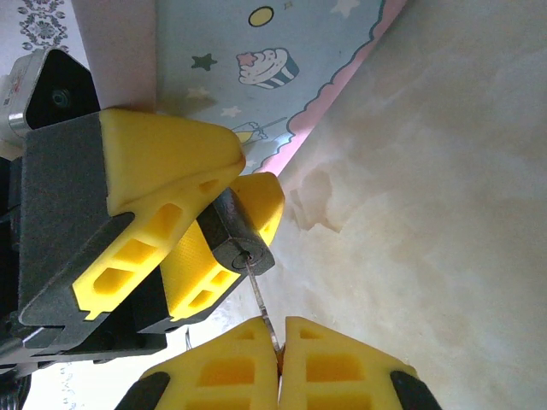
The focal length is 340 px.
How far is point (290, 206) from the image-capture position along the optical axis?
0.17 metres

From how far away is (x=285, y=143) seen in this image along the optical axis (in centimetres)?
14.0

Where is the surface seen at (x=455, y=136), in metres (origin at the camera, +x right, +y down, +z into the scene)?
(0.045, -0.018, 0.082)

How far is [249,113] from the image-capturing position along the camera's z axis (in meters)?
0.11

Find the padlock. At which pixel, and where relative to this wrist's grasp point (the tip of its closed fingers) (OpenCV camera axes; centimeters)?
[238, 239], offset (-1.1, -2.6, 0.3)

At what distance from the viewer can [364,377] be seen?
0.205 feet

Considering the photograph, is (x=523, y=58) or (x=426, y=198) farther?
(x=426, y=198)

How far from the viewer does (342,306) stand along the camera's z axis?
137 mm

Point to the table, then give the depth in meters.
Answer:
[444,213], 0.087 meters

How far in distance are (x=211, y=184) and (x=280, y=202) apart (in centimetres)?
4.4

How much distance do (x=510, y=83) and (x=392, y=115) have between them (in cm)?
3.5

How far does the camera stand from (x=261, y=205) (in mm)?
126

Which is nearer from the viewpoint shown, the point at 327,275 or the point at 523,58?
the point at 523,58

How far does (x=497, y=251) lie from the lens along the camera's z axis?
0.246 feet

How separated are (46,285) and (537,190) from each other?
106 mm

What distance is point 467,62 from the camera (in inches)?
3.06

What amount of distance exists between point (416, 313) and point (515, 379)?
0.03m

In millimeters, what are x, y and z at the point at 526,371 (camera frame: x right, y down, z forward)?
(54, 35, 71)

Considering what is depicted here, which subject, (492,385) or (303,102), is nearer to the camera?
(492,385)

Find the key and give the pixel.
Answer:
[259,299]
